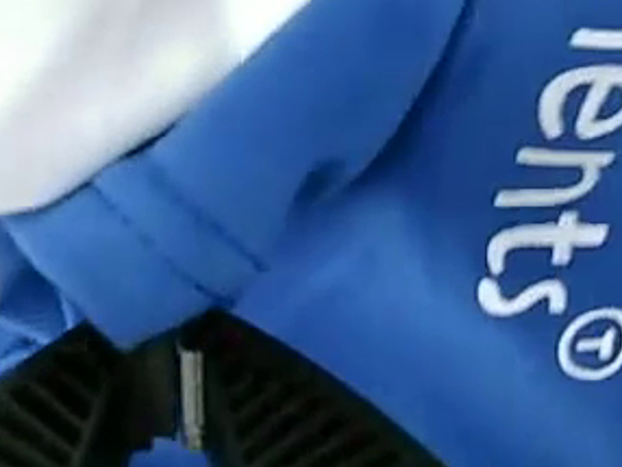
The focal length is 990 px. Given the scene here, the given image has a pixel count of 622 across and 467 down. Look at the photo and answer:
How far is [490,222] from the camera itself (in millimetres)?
143

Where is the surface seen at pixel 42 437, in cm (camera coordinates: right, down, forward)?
(-2.7, 2.1, 10.1)

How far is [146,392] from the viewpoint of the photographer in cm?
12.2

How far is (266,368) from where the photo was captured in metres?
0.12

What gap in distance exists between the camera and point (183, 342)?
12.7cm

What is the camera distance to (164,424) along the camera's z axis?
12.4cm

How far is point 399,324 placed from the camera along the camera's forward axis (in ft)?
0.48

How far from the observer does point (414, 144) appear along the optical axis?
139 mm

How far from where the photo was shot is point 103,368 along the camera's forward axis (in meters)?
0.12

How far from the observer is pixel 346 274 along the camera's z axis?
0.470 ft

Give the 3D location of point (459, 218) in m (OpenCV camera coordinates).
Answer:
(0.021, -0.002, 0.143)
